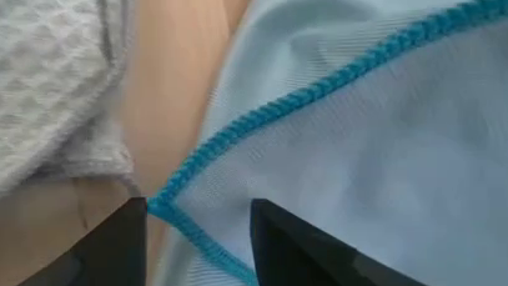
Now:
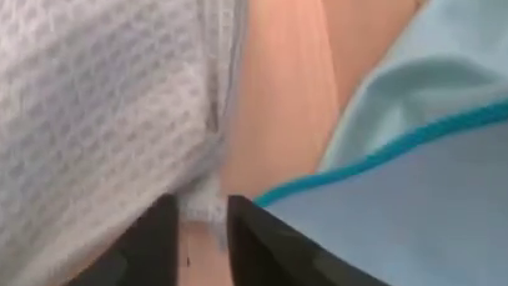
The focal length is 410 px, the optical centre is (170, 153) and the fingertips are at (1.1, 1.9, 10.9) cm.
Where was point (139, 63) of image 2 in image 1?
out of view
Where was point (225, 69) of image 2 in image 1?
out of view
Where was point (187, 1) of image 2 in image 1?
out of view
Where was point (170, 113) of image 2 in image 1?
[52, 35]
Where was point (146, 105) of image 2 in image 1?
[18, 23]
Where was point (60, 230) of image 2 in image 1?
out of view
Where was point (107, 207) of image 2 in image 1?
out of view
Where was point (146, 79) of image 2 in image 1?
out of view
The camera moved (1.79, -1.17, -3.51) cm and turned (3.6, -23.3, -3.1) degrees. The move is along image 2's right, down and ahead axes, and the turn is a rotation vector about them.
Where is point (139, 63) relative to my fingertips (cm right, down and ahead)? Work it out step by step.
Match in image 1: out of view, so can't triangulate
Estimated depth ≈ 16.0 cm
Right of the camera = (x - centre x) * depth / focal length = (139 - 170) * 16.0 / 410 = -1.2 cm
Down from the camera = (y - centre y) * depth / focal length = (63 - 153) * 16.0 / 410 = -3.5 cm
From the fingertips = (right, down, depth) - fingertips = (-1.2, -3.5, 16.0) - (1.1, 1.9, 10.9) = (-2.3, -5.4, 5.1) cm
Would the fingertips close on that exact spot? no
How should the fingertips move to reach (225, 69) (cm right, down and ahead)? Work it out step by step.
Match in image 1: out of view, so can't triangulate
Estimated depth ≈ 17.4 cm
Right of the camera = (x - centre x) * depth / focal length = (225 - 170) * 17.4 / 410 = 2.3 cm
Down from the camera = (y - centre y) * depth / focal length = (69 - 153) * 17.4 / 410 = -3.6 cm
From the fingertips = (right, down, depth) - fingertips = (2.3, -3.6, 17.4) - (1.1, 1.9, 10.9) = (1.2, -5.5, 6.5) cm
Would the fingertips close on that exact spot? no
